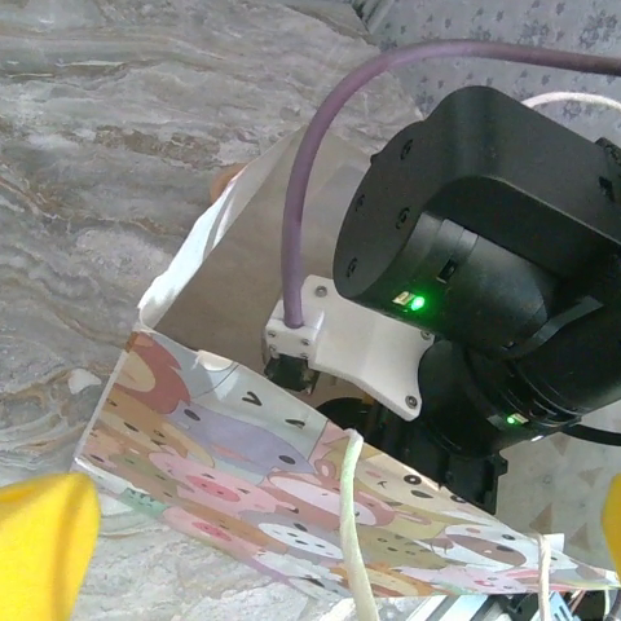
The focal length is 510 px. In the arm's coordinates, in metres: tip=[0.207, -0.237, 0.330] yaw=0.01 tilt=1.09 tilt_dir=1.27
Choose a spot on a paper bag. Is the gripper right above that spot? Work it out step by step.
Paper bag: at (225, 456)
Where the gripper would land: (106, 586)
Error right in the image ~ 0.010 m
Error up in the image ~ 0.039 m
Image right, in the arm's axes = (cos(yaw), sin(yaw)) = (cos(0.01), sin(0.01)) = (1.000, 0.010)
Image up, in the arm's axes = (-sin(yaw), cos(yaw)) = (-0.010, 1.000)
Move = error right * image right + error up * image up = 0.010 * (1.000, 0.010) + 0.039 * (-0.010, 1.000) = (0.010, 0.039) m
New position = tip + move = (0.207, -0.237) + (0.010, 0.039) = (0.217, -0.198) m
Distance to move = sqrt(0.010**2 + 0.039**2) = 0.040 m
Lined up (within 0.02 m)? 0.040 >= 0.02, so no
